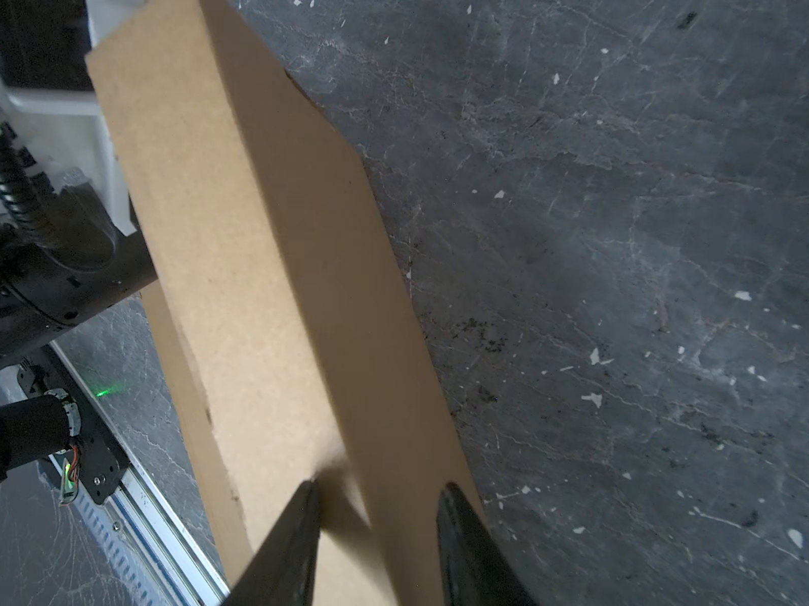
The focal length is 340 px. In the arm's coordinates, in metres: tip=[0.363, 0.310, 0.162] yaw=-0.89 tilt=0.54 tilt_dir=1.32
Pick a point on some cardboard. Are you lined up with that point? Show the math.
Cardboard: pixel (312, 384)
Where the gripper would land: (386, 497)
Offset right in the image ≈ -0.020 m
Offset up in the image ≈ 0.029 m
Image right, in the arm's axes = (cos(yaw), sin(yaw)) = (cos(-0.89), sin(-0.89)) = (0.629, -0.777)
Image up, in the arm's axes = (-sin(yaw), cos(yaw)) = (0.777, 0.629)
Move = offset right · image right + offset up · image up = -0.020 · (0.629, -0.777) + 0.029 · (0.777, 0.629) = (0.010, 0.034) m
Target = tip + move = (0.363, 0.310) + (0.010, 0.034) = (0.373, 0.344) m
Distance to move = √(0.010² + 0.034²) = 0.035 m
Lined up (within 0.02 m)? 0.035 ≥ 0.02, so no
